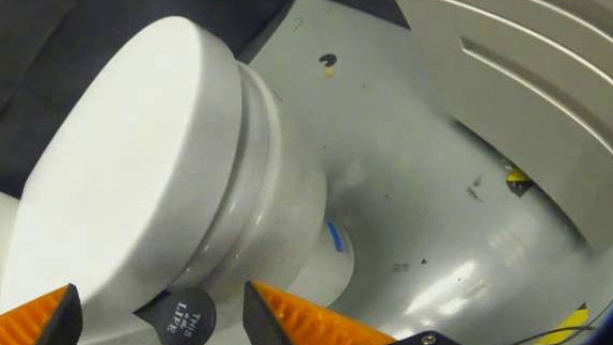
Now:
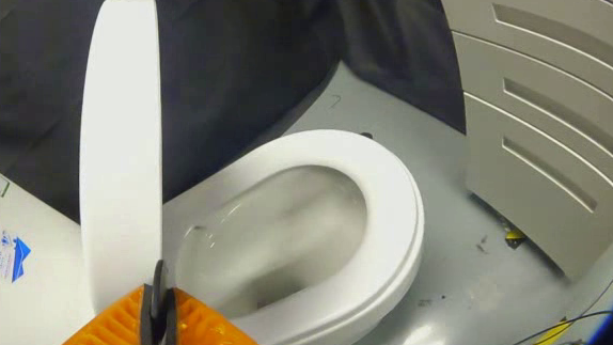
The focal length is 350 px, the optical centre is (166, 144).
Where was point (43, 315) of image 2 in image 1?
out of view
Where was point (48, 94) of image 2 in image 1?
out of view
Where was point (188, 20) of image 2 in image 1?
out of view
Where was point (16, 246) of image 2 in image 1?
out of view
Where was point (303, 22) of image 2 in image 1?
out of view
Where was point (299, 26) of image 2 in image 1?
out of view
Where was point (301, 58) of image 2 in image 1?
out of view
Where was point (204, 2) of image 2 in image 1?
out of view
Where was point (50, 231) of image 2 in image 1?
out of view
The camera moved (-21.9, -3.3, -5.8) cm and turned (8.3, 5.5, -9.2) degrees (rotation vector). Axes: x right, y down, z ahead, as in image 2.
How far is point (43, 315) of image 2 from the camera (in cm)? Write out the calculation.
Same point in image 1: out of view, so can't triangulate
Depth by eye ≈ 38.0 cm
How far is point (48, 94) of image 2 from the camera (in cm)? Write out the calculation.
Same point in image 1: out of view, so can't triangulate
Depth by eye ≈ 100.6 cm
